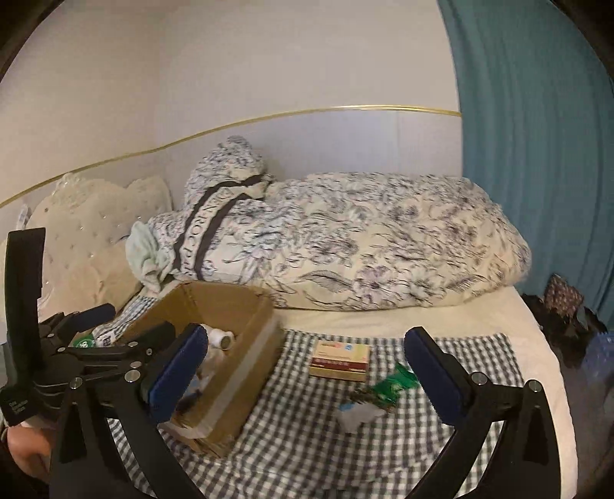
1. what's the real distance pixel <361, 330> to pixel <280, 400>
9.3 in
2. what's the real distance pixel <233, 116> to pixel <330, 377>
56.2 in
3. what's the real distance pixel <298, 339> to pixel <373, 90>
45.0 in
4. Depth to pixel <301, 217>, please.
25.1 in
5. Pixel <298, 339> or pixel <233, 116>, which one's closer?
Pixel <298, 339>
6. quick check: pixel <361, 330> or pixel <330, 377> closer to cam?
Pixel <330, 377>
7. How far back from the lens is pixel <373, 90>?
36.1 in
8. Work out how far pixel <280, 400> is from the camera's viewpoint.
14.1 in
